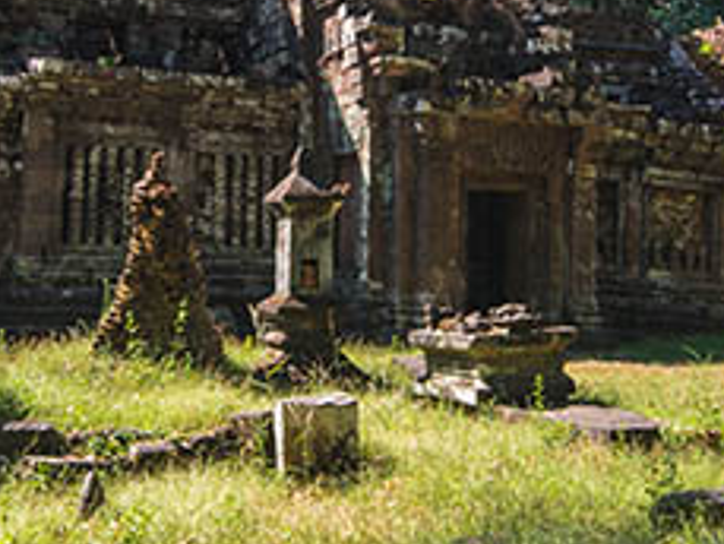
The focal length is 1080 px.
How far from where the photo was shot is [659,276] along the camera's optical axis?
1742 centimetres

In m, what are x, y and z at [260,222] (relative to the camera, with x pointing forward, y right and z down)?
(15.82, -1.47, -0.74)

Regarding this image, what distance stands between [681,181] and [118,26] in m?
9.43

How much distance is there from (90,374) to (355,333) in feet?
19.0

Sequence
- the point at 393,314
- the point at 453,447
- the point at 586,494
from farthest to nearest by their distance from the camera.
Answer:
the point at 393,314
the point at 453,447
the point at 586,494

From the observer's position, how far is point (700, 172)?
694 inches

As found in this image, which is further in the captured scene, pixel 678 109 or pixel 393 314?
pixel 678 109

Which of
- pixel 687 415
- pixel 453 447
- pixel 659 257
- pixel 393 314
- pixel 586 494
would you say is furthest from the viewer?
pixel 659 257

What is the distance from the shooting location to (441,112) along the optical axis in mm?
14612

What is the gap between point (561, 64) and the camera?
1663 centimetres

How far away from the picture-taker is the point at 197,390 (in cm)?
929

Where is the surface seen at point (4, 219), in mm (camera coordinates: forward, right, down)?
(14433, -4735, -719)

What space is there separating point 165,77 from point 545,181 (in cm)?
569

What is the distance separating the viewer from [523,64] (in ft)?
55.7

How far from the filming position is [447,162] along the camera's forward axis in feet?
48.6

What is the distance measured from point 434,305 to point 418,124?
2.44 metres

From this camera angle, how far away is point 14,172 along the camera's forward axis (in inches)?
568

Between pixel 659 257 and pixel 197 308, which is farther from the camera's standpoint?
pixel 659 257

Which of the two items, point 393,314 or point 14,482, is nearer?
point 14,482

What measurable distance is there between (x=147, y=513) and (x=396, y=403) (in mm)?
4279

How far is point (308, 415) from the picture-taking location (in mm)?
7505

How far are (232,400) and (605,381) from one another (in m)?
4.93

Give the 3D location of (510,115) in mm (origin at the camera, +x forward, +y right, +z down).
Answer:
(15211, 2115, -2241)
